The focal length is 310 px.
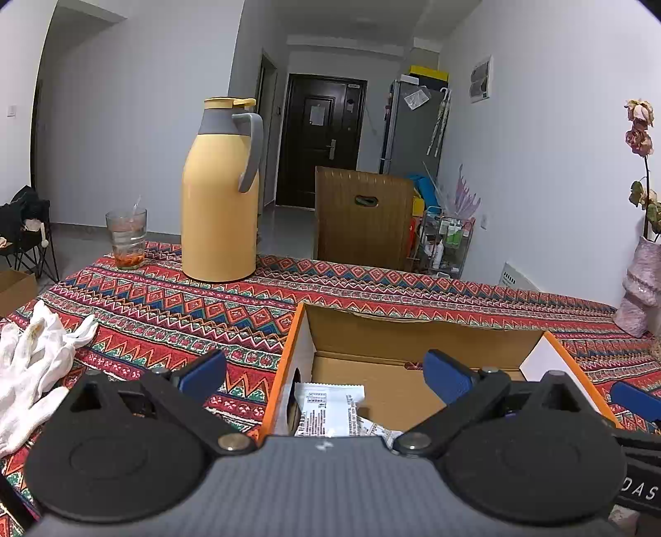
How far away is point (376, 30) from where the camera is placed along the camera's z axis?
119.76 inches

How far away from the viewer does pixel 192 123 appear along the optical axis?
2299 millimetres

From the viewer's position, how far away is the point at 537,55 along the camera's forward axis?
1.01m

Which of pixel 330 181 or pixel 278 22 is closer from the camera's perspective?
pixel 330 181

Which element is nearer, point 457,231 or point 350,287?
point 350,287

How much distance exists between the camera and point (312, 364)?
33.7cm

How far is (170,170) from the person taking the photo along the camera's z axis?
97.14 inches

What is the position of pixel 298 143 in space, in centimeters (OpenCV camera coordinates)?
(-42.0, -203.2, 442.9)

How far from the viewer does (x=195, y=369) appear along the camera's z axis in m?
0.11

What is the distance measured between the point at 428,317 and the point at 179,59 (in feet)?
9.68

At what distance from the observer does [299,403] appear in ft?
0.80

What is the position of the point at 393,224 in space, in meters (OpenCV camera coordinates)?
(0.256, -0.198, 1.149)

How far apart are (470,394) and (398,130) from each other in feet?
9.95

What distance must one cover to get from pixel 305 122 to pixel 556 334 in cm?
461.3

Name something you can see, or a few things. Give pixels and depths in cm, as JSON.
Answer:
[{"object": "white snack packet", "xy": [329, 407], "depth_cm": 23.8}, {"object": "desk", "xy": [165, 314], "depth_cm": 39.3}, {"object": "orange-edged cardboard box", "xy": [413, 331], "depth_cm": 33.9}]

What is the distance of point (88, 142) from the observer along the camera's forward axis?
90.67 inches

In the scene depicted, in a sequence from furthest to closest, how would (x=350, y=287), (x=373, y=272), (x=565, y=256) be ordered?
(x=565, y=256)
(x=373, y=272)
(x=350, y=287)

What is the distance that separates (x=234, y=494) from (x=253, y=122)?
456 millimetres
